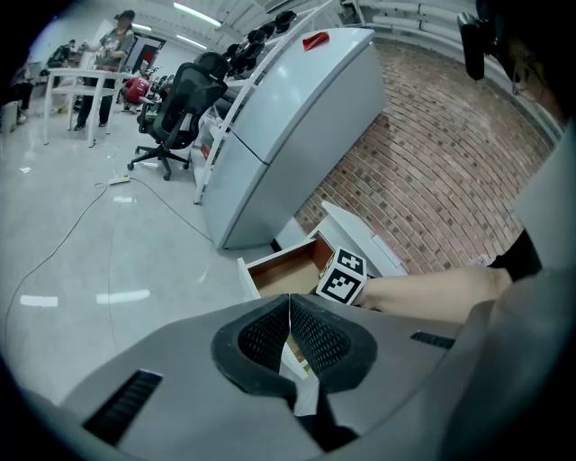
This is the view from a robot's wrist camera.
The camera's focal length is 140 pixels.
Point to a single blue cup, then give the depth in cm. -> I can't see the single blue cup here.
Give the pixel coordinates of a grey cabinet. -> (288, 118)
